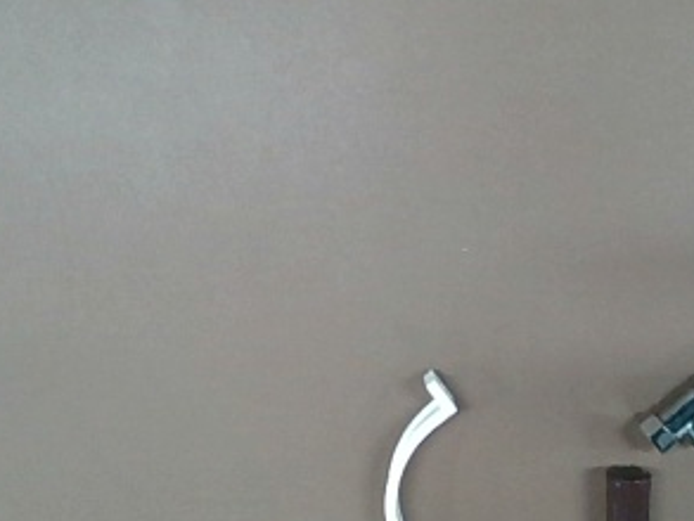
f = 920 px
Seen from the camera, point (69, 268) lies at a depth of 0.62 m.
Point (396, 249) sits 0.60 m from the camera.
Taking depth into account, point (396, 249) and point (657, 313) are 0.17 m apart.
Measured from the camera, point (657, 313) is 0.58 m away.
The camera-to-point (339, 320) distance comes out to 0.61 m.
